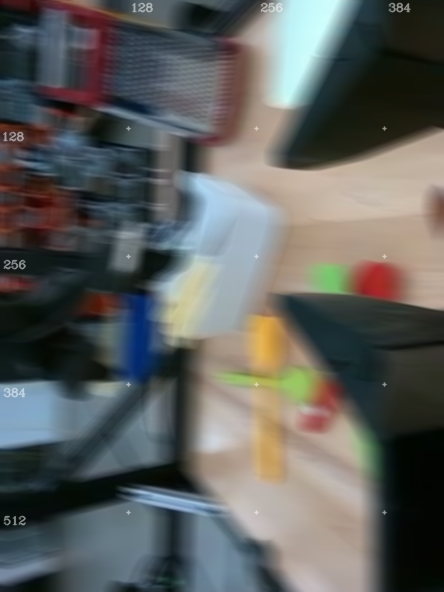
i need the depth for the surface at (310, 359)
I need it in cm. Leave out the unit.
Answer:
44.5
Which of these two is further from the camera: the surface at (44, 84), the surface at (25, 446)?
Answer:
surface at (25, 446)
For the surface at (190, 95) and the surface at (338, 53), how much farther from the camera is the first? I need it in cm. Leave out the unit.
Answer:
48.4
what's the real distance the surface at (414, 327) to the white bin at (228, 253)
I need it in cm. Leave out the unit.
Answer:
40.5
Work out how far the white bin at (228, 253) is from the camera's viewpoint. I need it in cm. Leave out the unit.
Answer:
46.9
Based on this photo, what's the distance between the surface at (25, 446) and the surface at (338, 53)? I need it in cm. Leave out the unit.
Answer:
601.8
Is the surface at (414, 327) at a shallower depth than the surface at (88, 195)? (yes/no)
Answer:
Yes.
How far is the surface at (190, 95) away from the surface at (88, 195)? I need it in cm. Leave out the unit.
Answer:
181.1
